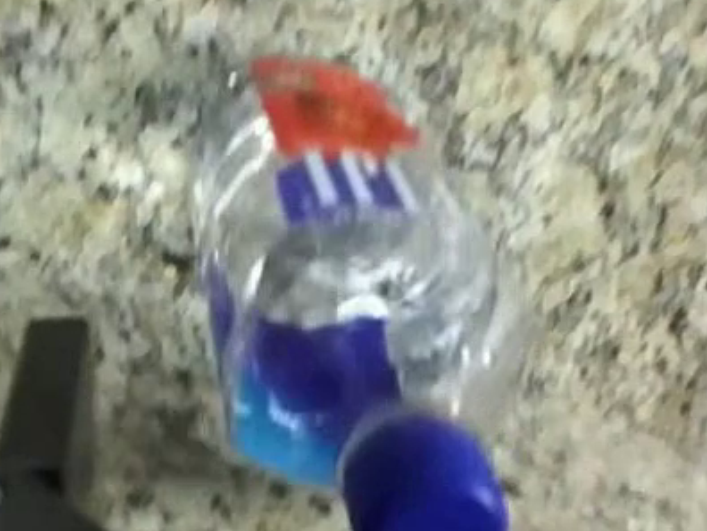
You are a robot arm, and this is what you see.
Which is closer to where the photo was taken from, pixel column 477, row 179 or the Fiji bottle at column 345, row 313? the Fiji bottle at column 345, row 313
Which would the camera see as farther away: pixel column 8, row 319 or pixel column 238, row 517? pixel column 8, row 319
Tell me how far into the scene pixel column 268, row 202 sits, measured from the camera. 12.4 in
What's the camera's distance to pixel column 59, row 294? 16.2 in
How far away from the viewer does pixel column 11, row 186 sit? 15.5 in
